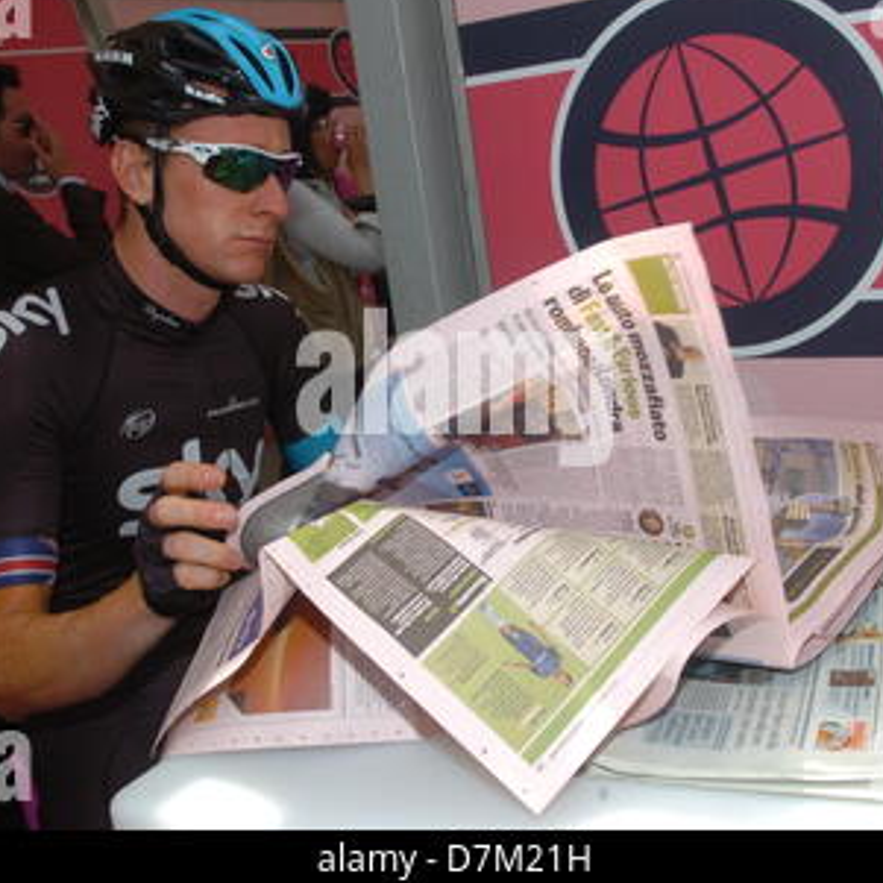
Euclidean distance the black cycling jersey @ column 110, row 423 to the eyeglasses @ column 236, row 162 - 0.36 m
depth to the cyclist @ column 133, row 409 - 1.71 m
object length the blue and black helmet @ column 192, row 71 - 0.24 m
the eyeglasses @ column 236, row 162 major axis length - 0.18 m
